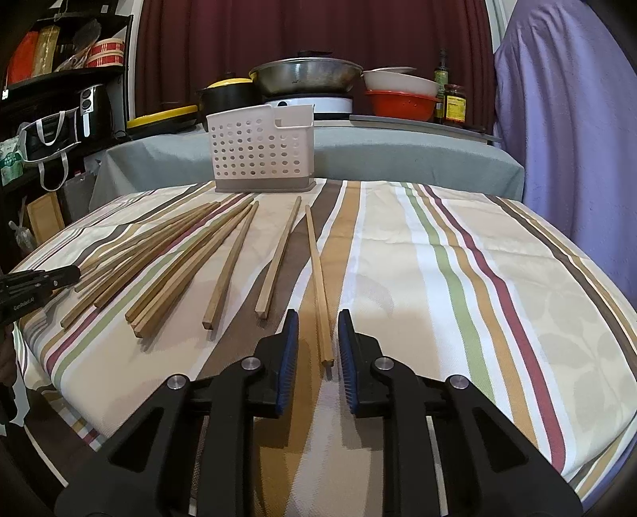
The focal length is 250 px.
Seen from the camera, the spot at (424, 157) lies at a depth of 0.463 meters.
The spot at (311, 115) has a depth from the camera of 0.363 meters.
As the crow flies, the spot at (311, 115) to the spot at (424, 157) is 0.261 meters.
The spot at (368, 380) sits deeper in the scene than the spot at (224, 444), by 0.029 meters.
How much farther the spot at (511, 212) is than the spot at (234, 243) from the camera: 0.091 meters.
